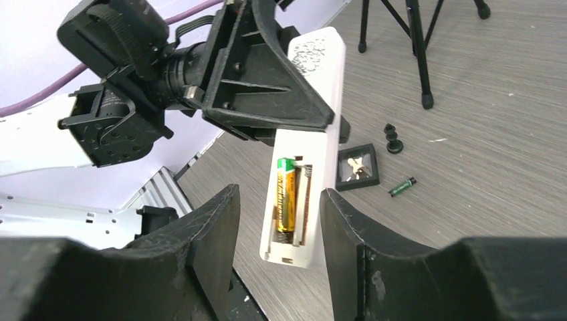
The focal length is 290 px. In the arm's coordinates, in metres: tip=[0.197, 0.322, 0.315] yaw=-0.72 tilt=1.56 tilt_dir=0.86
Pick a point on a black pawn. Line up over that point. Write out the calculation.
Black pawn: at (394, 146)
Where the gripper would land: (291, 206)
Offset right in the image ~ 0.057 m
Offset up in the image ~ 0.227 m
Image right, in the arm's axes = (cos(yaw), sin(yaw)) = (cos(-0.72), sin(-0.72)) = (0.752, -0.659)
Image up, in the arm's axes = (-sin(yaw), cos(yaw)) = (0.659, 0.752)
Move = offset right * image right + offset up * image up = 0.057 * (0.752, -0.659) + 0.227 * (0.659, 0.752) = (0.192, 0.133) m
Target = tip + move = (0.197, 0.322) + (0.192, 0.133) = (0.389, 0.455) m
Length of the move = sqrt(0.192**2 + 0.133**2) = 0.234 m
Lined up to begin with (within 0.02 m)? 0.234 >= 0.02, so no
